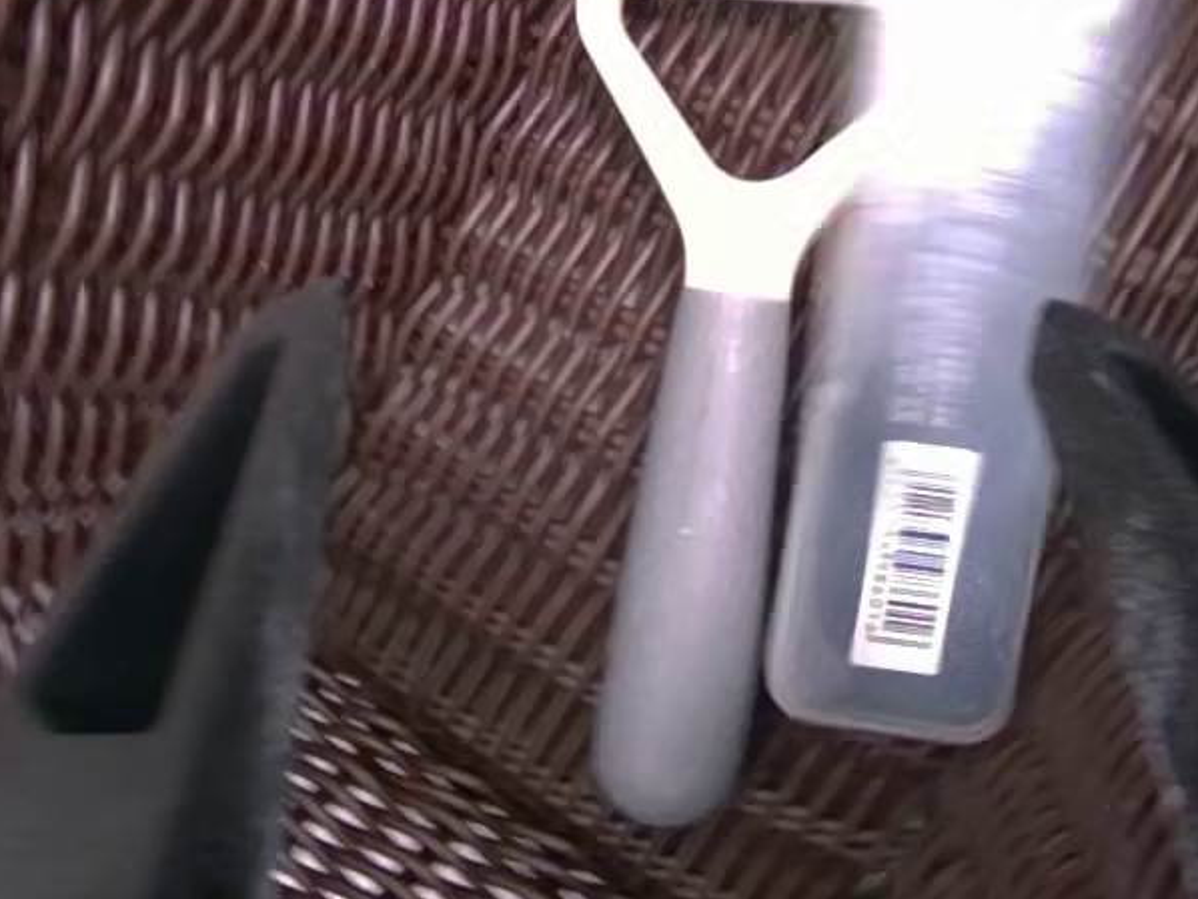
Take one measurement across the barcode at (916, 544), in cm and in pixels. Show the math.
Real size ≈ 3.3 cm
Opposite edges: (897, 669), (932, 446)
Size in the image = √((932 − 897)² + (669 − 446)²) = 226 px
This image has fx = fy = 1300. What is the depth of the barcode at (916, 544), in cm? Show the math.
Distance = focal length × real size / size in the image = 1300 × 3.3 / 226 = 19.0 cm
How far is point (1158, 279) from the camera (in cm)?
18.8
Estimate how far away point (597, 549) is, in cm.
23.4
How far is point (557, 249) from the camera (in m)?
0.236
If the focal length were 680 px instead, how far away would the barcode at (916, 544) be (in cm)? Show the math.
Distance = focal length × real size / size in the image = 680 × 3.3 / 226 = 9.9 cm
